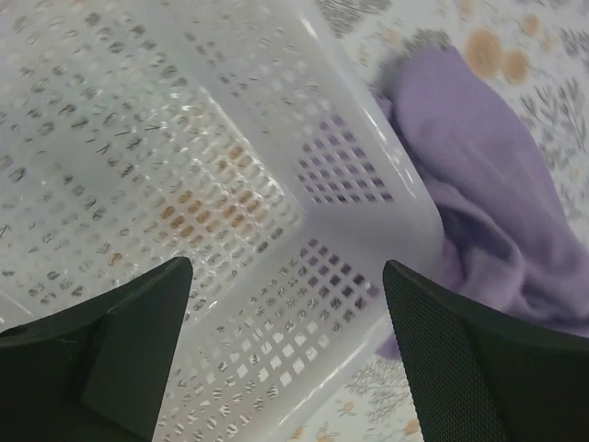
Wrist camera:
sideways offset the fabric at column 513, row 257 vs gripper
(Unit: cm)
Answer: 13.7 centimetres right.
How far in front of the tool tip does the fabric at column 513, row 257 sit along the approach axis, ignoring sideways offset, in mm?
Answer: 41 millimetres.
